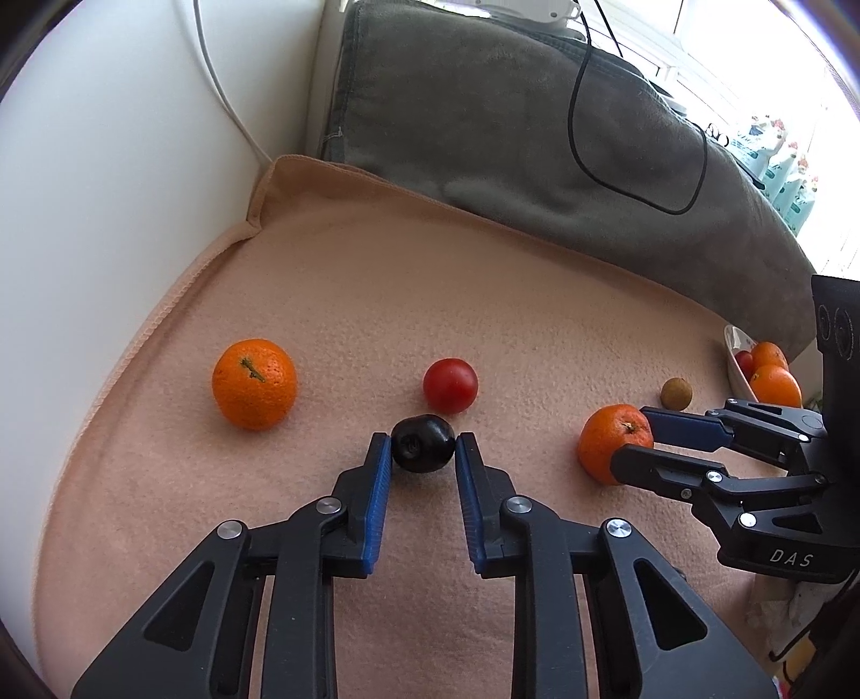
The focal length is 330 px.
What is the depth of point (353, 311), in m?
0.178
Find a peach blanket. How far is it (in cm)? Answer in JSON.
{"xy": [377, 280], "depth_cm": 20.0}
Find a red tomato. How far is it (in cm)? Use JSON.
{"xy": [450, 386], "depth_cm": 14.2}
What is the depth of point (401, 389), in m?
0.154
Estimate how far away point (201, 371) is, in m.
0.131
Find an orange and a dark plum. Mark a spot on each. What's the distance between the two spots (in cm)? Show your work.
Orange: at (254, 383), depth ≈ 10.9 cm
Dark plum: at (422, 444), depth ≈ 11.5 cm
Difference across the image ≈ 6.5 cm
Depth difference = 11.5 - 10.9 = 0.6 cm
Straight-line distance = sqrt(difference across the image^2 + depth difference^2) = sqrt(6.5^2 + 0.6^2) = 6.5 cm
